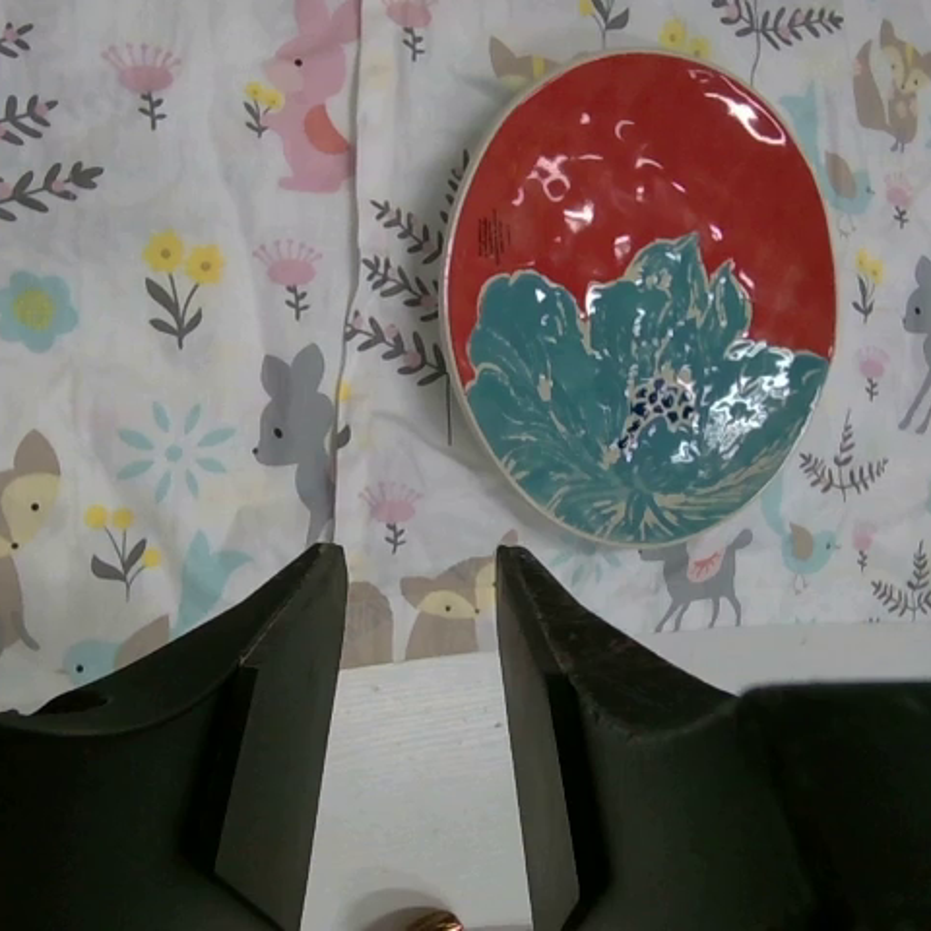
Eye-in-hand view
How far away along the pointing direction is the cloth seen at 214,185 from the gripper fingertips? Write numbers in words.
seventeen centimetres
Which way should I jog the tool to line it up with the plate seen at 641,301, left or right?
right
how far ahead along the gripper direction is the plate
Write numbers in words.
twenty centimetres
To grab the cloth seen at 214,185, do I steer left or right?
left
